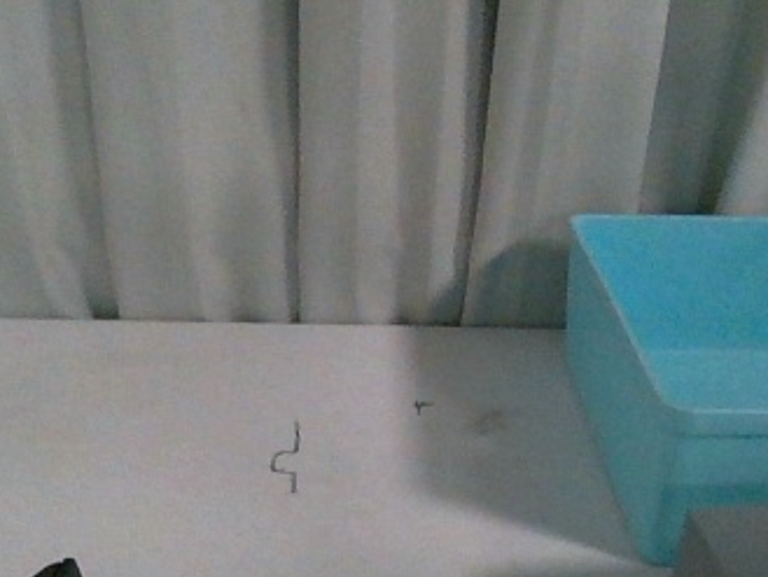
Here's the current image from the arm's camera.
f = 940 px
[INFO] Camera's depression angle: 26 deg
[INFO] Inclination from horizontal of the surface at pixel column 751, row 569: 1 deg
